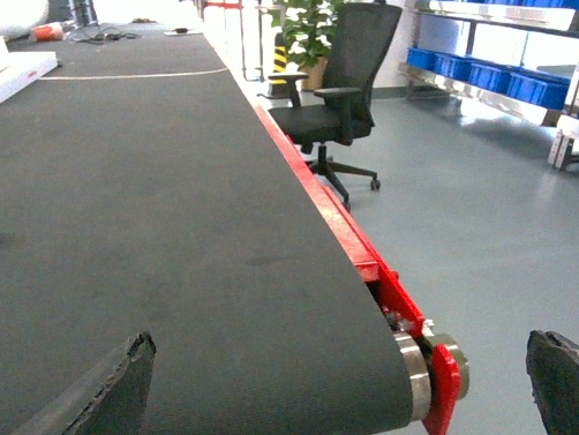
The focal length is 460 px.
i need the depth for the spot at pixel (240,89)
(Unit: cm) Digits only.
131.9

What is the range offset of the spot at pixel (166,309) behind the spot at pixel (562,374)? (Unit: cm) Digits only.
37.4

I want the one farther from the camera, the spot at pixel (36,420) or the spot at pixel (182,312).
spot at pixel (182,312)

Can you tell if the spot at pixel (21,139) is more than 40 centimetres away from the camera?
Yes.

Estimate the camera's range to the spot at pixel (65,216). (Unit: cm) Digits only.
63.9

